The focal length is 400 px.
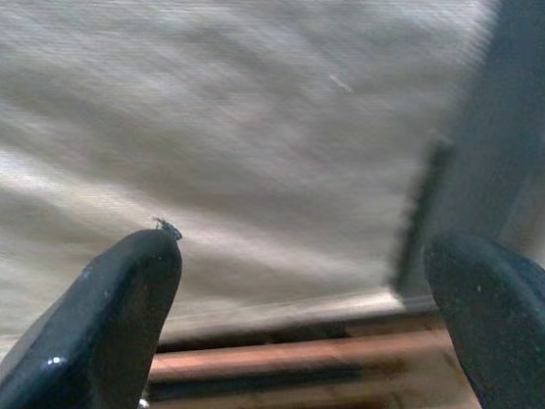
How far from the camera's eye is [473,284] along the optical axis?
8.0 centimetres

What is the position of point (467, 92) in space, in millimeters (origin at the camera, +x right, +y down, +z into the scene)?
(95, -55, 196)

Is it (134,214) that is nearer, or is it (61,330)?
(61,330)

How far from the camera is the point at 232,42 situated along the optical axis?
16.6 cm

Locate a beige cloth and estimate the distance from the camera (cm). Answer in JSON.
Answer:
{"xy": [210, 96], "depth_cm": 17.8}

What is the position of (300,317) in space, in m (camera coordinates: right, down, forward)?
(0.019, 0.076, 0.272)

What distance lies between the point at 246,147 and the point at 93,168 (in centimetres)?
7.4

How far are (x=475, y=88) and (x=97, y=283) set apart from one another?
0.195m

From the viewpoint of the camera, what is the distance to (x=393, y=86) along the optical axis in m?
0.186

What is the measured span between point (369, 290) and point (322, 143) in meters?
0.116

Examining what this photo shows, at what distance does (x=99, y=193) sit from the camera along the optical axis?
200mm

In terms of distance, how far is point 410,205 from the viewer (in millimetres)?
231

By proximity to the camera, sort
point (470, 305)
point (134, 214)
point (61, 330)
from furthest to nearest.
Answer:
point (134, 214), point (470, 305), point (61, 330)

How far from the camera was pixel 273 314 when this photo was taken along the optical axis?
0.267 meters

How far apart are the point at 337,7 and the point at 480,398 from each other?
14.7cm

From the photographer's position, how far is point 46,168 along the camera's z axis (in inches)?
7.50

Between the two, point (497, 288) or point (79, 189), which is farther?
point (79, 189)

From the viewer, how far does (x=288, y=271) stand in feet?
0.803
